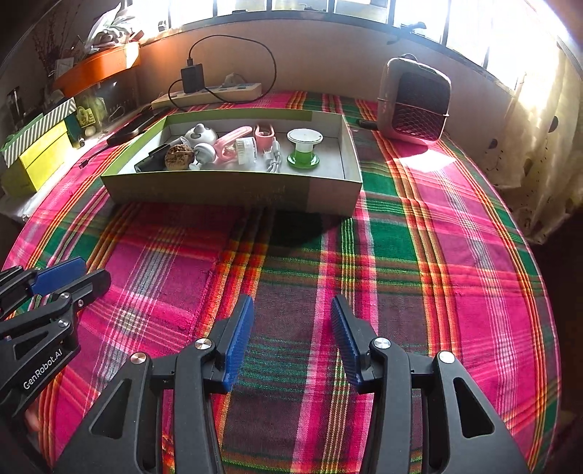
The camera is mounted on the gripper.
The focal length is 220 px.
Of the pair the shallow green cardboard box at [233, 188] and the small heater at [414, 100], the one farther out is the small heater.
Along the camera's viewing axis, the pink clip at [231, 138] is 21 centimetres out.
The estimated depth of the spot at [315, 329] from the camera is 12 centimetres.
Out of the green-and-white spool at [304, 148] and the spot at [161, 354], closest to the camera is the spot at [161, 354].
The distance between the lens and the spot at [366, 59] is 36 centimetres.
